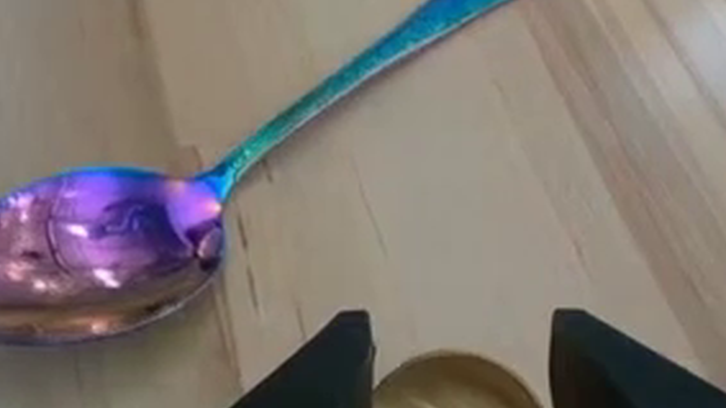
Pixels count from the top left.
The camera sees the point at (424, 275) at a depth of 213 mm.
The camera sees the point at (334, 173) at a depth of 224 mm.
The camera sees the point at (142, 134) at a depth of 219 mm.
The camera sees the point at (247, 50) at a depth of 241 mm.
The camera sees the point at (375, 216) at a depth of 220 mm.
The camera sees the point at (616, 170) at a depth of 241 mm.
